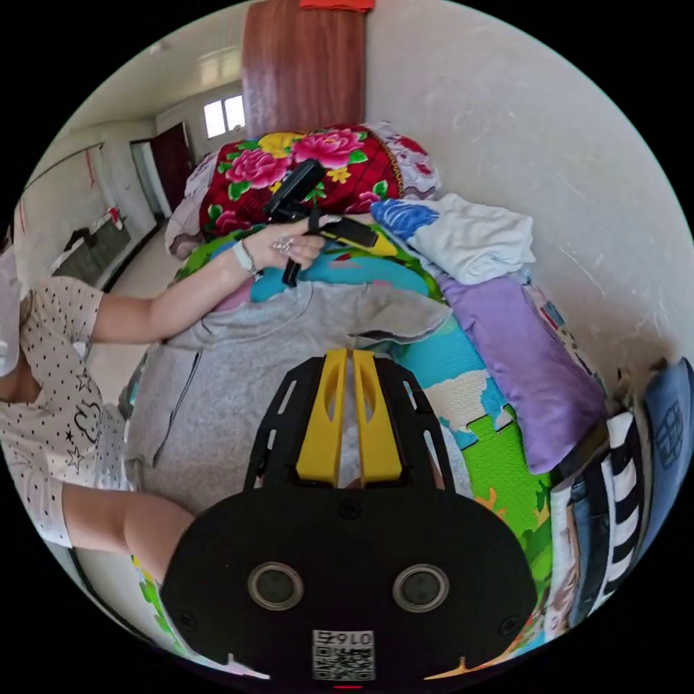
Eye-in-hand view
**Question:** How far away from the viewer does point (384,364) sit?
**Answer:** 10.4 centimeters

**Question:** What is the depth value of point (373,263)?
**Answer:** 50.2 centimeters

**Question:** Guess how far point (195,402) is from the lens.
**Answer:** 27.9 centimeters

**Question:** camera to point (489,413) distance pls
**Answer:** 28.1 centimeters

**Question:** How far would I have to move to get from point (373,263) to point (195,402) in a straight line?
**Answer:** 50.4 centimeters

